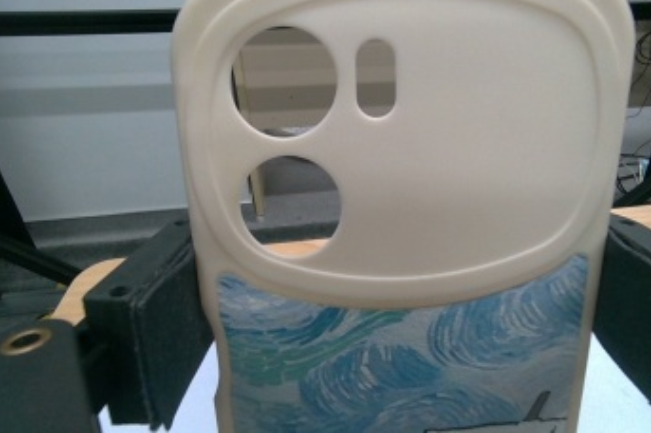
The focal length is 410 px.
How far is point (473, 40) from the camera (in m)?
0.07
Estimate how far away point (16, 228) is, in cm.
103.7
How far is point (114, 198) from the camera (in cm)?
128.8
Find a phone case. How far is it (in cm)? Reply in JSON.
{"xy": [399, 206], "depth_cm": 7.3}
